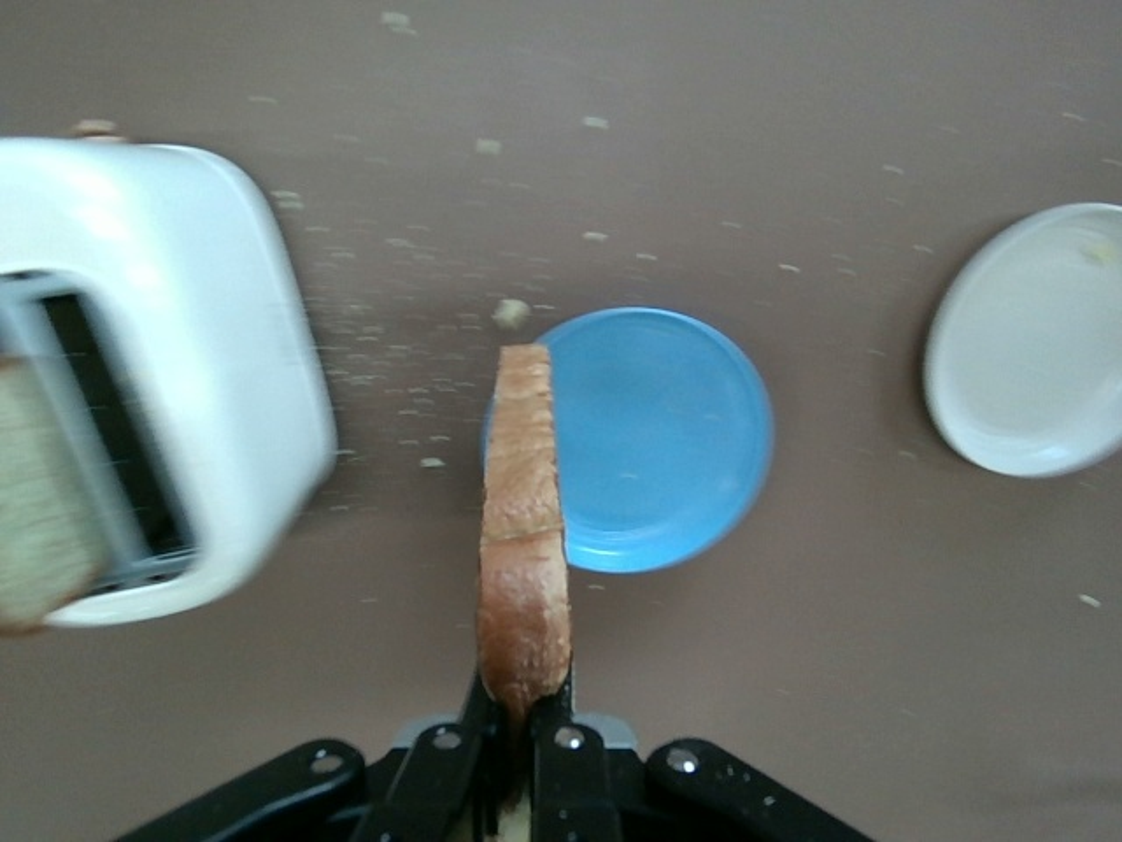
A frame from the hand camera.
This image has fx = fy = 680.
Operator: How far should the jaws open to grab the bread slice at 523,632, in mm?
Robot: Just about 16 mm.
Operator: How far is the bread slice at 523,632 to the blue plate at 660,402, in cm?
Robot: Estimated: 37.2 cm.
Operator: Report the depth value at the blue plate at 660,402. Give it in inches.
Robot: 19.1 in.
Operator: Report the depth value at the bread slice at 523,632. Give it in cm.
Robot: Somewhere near 12.6 cm.
